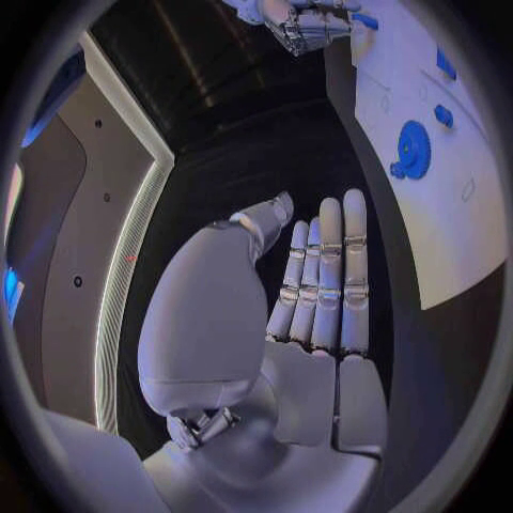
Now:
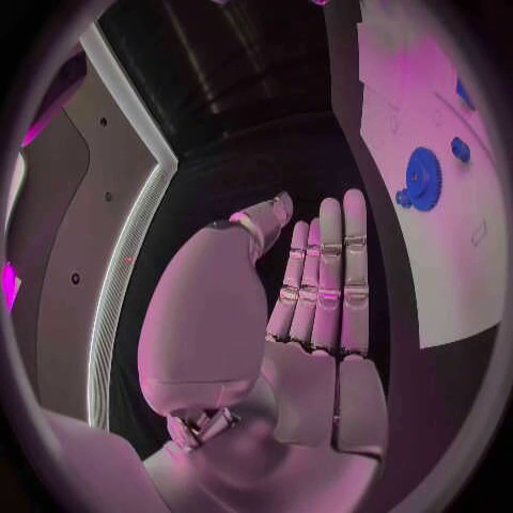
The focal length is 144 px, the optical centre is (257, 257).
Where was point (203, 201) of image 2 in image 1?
[201, 195]
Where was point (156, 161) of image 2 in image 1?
[153, 159]
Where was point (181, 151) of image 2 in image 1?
[177, 147]
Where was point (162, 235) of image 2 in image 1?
[162, 232]
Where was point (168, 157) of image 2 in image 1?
[164, 154]
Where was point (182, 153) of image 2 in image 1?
[178, 149]
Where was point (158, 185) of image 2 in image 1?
[156, 183]
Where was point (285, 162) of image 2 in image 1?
[282, 151]
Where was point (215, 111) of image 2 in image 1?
[209, 105]
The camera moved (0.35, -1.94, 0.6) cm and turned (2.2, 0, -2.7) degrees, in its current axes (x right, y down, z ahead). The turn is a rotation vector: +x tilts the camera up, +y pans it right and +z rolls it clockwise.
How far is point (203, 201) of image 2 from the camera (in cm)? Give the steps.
Match in image 1: (201, 195)
Lens distortion: too large to triangulate
Depth by eye ≈ 106.2 cm
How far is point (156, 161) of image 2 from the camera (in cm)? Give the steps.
Match in image 1: (153, 159)
Lens distortion: too large to triangulate
Depth by eye ≈ 126.6 cm
